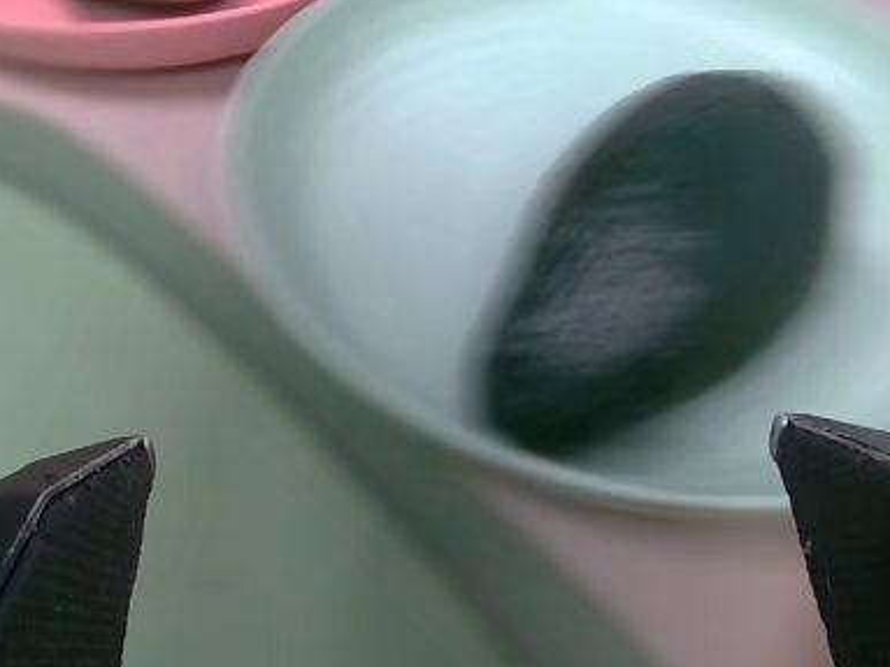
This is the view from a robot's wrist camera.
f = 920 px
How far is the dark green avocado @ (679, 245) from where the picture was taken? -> 16.6 centimeters.
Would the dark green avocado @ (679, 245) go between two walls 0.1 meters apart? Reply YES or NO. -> YES.
